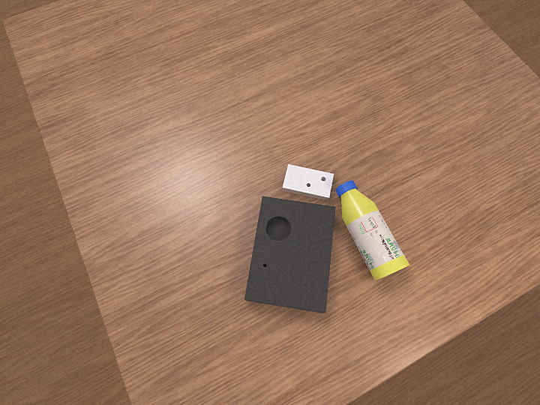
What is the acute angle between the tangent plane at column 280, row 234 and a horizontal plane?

0°.

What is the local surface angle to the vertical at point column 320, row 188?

90°.

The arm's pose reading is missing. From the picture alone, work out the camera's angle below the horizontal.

70°.

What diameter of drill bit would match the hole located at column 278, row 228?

0.036 meters.

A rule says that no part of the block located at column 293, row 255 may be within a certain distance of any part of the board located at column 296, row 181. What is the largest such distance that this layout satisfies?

0.019 meters.

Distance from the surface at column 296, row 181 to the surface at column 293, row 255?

0.119 meters.

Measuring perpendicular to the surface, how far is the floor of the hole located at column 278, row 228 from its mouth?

0.014 meters.

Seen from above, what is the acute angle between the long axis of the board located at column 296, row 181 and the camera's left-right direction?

13°.

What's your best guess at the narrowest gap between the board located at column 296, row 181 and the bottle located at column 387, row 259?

0.009 meters.

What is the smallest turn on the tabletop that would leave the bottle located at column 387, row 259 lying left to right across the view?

67°.

